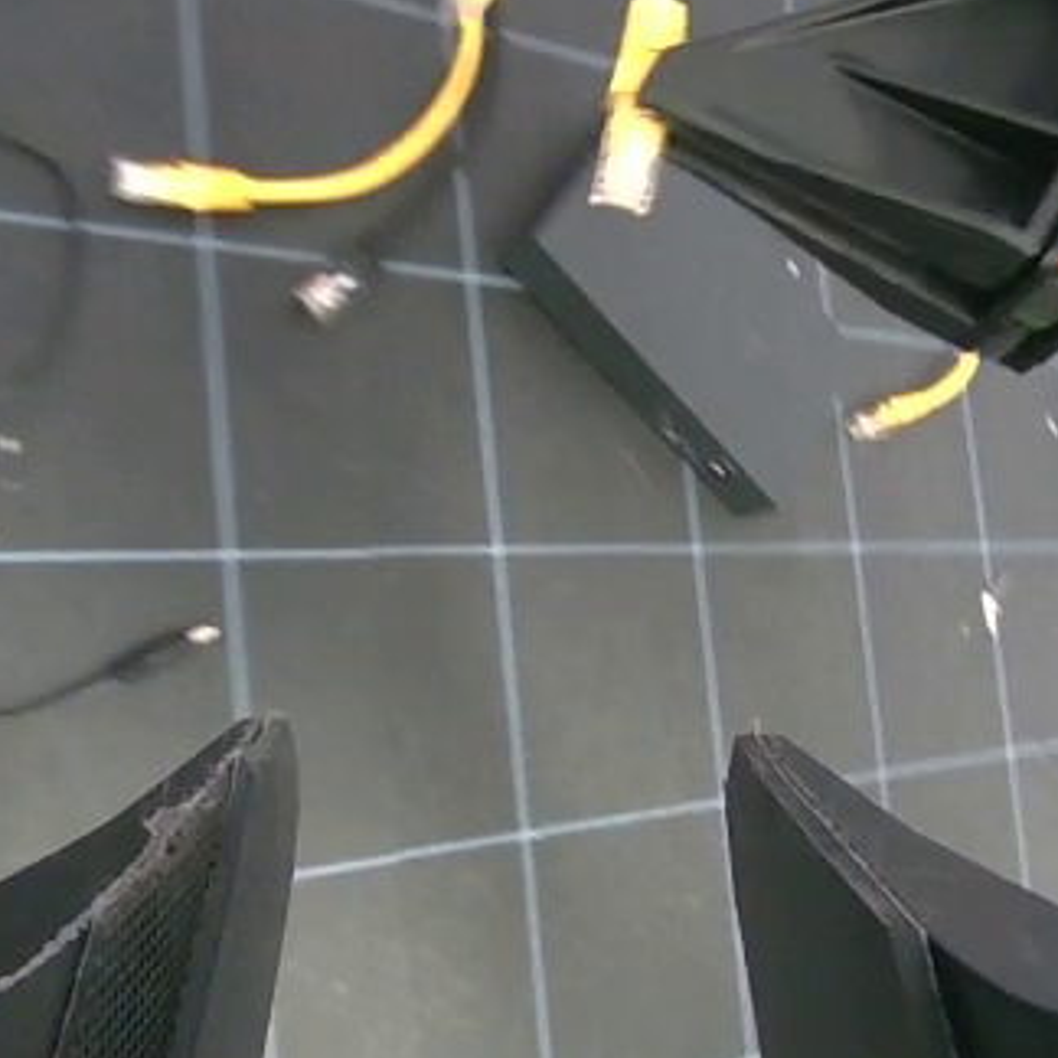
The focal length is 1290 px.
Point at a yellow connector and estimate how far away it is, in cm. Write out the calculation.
Pixel: (168, 184)
Opposite edges: (111, 182), (248, 188)
Span in pixels = sqrt((248 - 111)**2 + (188 - 182)**2) = 137 px
Real span ~ 4.6 cm
Depth = focal length * real span / span in pixels = 1290 * 4.6 / 137 = 43.3 cm
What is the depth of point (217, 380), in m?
0.433
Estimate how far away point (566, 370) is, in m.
0.525
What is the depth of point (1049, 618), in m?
0.705
